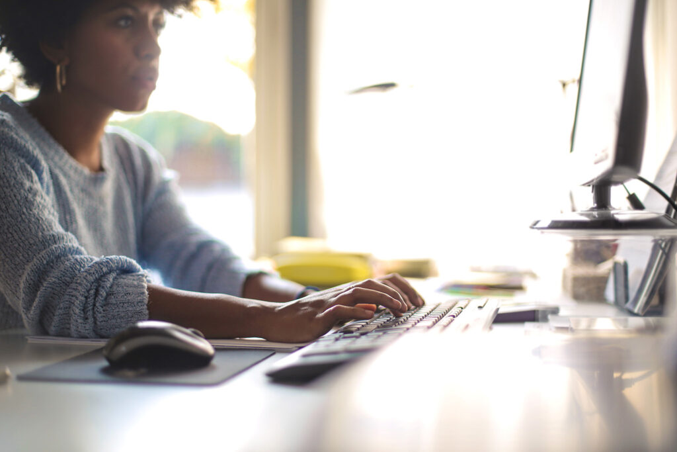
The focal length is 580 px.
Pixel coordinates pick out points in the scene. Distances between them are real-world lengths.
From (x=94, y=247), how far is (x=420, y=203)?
5.29ft

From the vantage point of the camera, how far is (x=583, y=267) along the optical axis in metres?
1.02

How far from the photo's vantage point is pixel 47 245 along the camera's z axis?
797 mm

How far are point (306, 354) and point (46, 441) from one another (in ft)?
0.77

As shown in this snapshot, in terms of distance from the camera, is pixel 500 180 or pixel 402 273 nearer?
pixel 402 273

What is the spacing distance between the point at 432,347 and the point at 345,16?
8.10 ft

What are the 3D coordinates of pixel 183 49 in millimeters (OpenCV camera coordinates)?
(-703, -801, 2613)

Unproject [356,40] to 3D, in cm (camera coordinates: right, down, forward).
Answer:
(8, -87, 269)

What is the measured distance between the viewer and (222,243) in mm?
1344

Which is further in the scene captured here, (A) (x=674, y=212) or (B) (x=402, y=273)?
(B) (x=402, y=273)

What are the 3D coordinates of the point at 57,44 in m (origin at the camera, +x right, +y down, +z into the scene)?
(-0.59, -0.38, 1.20)

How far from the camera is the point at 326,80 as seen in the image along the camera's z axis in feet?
9.22

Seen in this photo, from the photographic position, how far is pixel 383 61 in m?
2.62

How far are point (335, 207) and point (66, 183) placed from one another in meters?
1.74

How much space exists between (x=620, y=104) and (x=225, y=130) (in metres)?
2.33

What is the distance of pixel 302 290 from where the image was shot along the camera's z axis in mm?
1010

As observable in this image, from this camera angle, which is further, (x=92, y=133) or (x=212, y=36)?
(x=212, y=36)

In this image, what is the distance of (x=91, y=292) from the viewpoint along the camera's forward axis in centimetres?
77

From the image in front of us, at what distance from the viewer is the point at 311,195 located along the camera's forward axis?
2.88 m

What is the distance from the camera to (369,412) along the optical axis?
1.24 ft

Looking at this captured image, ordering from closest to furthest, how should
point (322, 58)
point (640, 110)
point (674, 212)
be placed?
point (640, 110) < point (674, 212) < point (322, 58)

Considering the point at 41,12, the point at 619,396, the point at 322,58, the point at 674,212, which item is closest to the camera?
the point at 619,396

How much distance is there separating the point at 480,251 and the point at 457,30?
3.06ft
